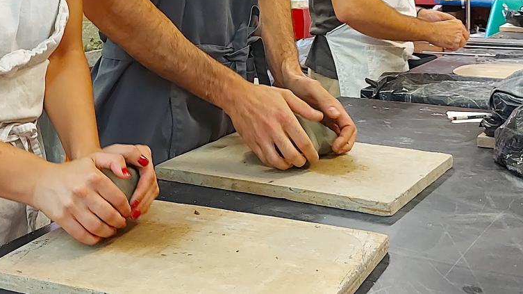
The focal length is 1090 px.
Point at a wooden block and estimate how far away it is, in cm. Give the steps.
Pixel: (317, 184)
Edges: (156, 167), (450, 167)
Apparent size = 450 − 156 = 294 px
True size ≈ 45.0 cm
Depth = focal length × true size / apparent size = 1090 × 45.0 / 294 = 166.8 cm
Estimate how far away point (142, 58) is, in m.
1.877
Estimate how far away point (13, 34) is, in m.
1.532
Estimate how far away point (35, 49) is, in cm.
156.8
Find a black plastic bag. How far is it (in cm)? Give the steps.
Pixel: (433, 89)
Edges: (363, 89), (491, 90)
Apparent size = √((491 − 363)² + (90 − 89)²) = 128 px
True size ≈ 28.0 cm
Depth = focal length × true size / apparent size = 1090 × 28.0 / 128 = 238.4 cm
